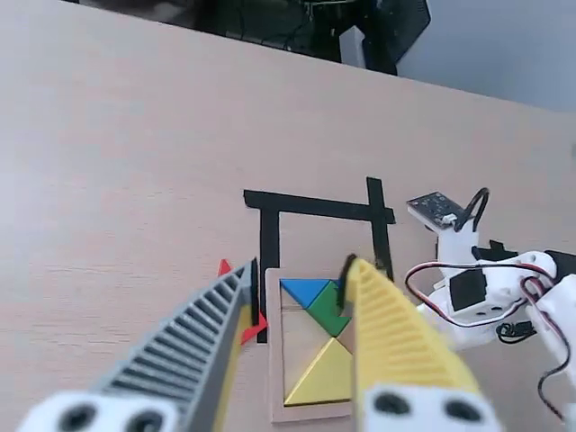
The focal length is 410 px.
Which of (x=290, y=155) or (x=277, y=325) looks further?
(x=290, y=155)

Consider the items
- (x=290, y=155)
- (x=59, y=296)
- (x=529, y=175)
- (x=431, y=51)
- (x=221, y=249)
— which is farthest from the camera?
(x=431, y=51)

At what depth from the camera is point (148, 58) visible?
18.79 inches

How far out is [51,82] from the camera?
1.394ft

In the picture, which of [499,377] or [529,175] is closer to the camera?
[499,377]

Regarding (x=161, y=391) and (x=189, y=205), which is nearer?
(x=161, y=391)

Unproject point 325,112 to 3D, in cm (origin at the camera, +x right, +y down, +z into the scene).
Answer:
(6.1, -13.0, 53.6)

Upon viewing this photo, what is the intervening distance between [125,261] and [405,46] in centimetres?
132.8

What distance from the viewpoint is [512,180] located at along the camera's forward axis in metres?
0.614

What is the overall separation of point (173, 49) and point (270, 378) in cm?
38.7

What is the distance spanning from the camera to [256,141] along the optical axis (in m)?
0.478

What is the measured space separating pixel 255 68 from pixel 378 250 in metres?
0.276

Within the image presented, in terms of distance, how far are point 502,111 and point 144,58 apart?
0.562 meters

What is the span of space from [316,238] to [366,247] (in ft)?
0.207

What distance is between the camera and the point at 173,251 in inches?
15.34

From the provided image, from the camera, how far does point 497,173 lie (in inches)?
23.96

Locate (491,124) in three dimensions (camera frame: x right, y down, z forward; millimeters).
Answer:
(338, -137, 652)

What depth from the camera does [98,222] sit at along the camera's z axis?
1.243 ft

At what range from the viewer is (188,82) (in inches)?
18.98

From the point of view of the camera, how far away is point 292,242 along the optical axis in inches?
17.15

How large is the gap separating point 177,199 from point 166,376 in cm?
34.4

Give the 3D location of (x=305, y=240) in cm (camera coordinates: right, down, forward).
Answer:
(2.9, 3.2, 44.2)

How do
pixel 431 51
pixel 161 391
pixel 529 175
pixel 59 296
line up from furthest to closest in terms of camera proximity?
pixel 431 51 > pixel 529 175 > pixel 59 296 > pixel 161 391
